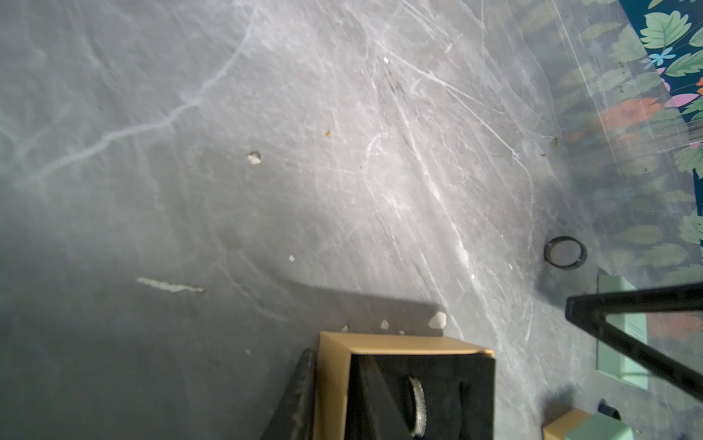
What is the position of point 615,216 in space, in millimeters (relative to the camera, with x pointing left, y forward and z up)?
(-294, 264, 4)

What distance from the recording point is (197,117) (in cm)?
9.0

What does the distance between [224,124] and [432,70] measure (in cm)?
12.8

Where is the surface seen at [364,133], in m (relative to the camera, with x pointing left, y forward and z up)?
(-0.012, 0.123, 0.041)

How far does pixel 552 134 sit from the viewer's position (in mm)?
220

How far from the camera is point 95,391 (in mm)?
69

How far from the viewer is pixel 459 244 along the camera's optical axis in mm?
145

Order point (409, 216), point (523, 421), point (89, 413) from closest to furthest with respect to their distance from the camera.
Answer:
1. point (89, 413)
2. point (409, 216)
3. point (523, 421)

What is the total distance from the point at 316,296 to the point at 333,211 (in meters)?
0.034

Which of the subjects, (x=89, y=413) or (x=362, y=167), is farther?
(x=362, y=167)

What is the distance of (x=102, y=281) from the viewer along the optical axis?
73 millimetres

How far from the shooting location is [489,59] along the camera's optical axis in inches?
7.32

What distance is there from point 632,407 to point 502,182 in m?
0.243

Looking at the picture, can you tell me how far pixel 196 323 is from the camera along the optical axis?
0.082 m

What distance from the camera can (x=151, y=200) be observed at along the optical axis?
8.1cm

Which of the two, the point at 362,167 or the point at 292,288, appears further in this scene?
the point at 362,167

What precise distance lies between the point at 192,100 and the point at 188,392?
0.305 feet
